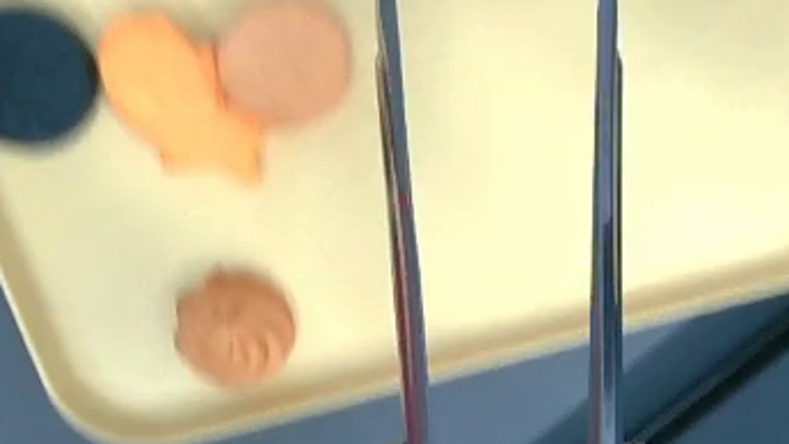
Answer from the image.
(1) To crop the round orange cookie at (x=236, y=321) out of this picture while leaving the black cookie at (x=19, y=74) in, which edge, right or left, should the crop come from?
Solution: right
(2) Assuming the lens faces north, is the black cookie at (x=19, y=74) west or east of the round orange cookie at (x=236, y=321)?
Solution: west
